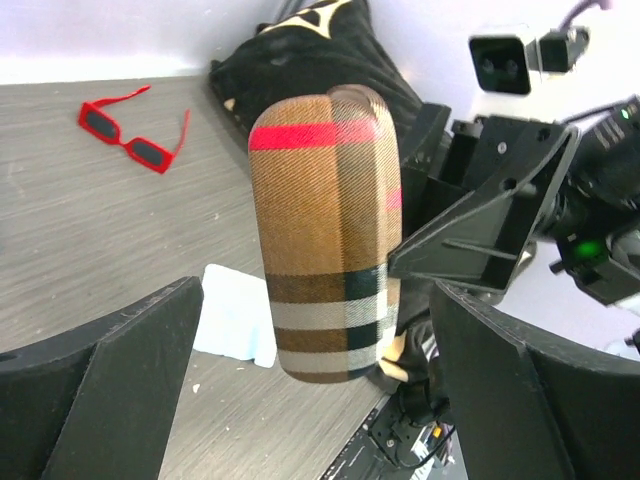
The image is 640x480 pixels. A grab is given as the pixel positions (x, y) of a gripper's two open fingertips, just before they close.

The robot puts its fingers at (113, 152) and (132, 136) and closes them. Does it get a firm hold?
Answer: Yes

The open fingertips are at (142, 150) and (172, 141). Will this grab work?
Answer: No

